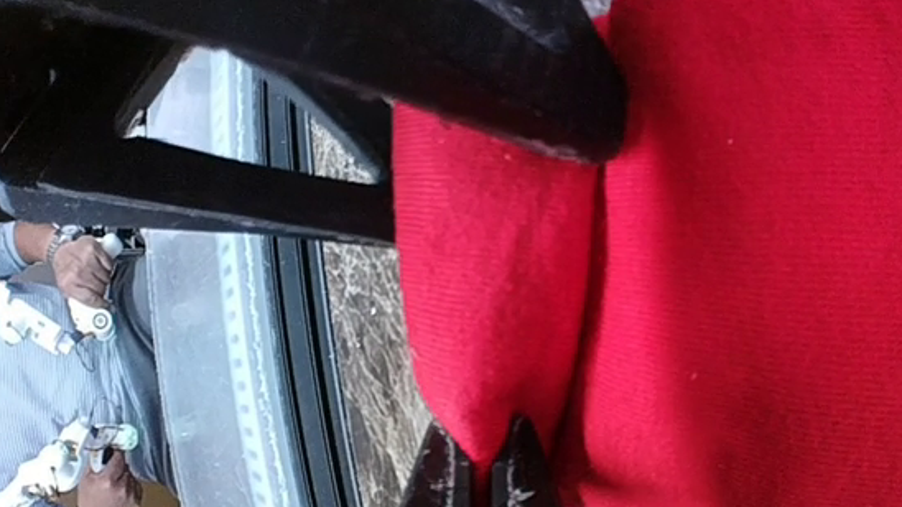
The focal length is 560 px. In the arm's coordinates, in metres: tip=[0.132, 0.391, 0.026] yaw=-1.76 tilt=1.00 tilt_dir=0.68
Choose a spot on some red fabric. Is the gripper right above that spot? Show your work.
Red fabric: at (749, 323)
Going straight down, the gripper lands at: (539, 432)
Gap right in the image ≈ 0.035 m
Gap up in the image ≈ 0.022 m
Image right, in the arm's axes = (cos(yaw), sin(yaw)) = (cos(-1.76), sin(-1.76)) = (-0.188, -0.982)
Image up, in the arm's axes = (-sin(yaw), cos(yaw)) = (0.982, -0.188)
Move = gap right × image right + gap up × image up = 0.035 × (-0.188, -0.982) + 0.022 × (0.982, -0.188) = (0.015, -0.039) m
Goal = tip + move = (0.132, 0.391) + (0.015, -0.039) = (0.147, 0.352) m
Distance to move = √(0.015² + (-0.039)²) = 0.042 m
Lined up (within 0.02 m)? 0.042 ≥ 0.02, so no
